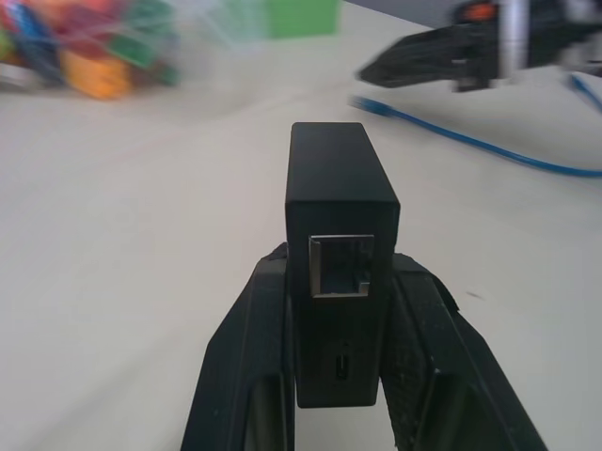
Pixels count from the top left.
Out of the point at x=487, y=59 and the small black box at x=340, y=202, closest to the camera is the small black box at x=340, y=202.
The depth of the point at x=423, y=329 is 6.3 cm.
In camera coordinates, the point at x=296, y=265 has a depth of 7.0 cm.
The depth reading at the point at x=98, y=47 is 30.0 cm.
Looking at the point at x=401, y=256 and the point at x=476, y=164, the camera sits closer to the point at x=401, y=256.
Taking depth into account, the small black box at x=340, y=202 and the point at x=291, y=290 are 2.0 cm apart.
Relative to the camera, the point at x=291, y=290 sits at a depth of 7.2 cm.
